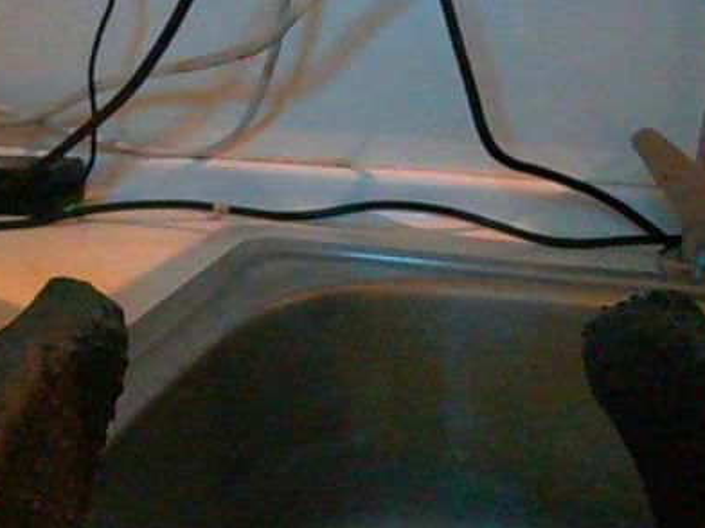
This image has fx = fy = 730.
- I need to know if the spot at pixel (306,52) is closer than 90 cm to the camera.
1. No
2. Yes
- 2.
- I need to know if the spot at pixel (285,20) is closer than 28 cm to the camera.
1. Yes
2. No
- 2.
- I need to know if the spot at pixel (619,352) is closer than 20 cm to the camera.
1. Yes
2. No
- 1.
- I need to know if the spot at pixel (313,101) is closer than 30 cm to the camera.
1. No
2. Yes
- 1.
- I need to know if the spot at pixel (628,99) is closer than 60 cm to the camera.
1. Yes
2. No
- 1.
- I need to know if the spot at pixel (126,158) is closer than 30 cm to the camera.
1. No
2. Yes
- 1.
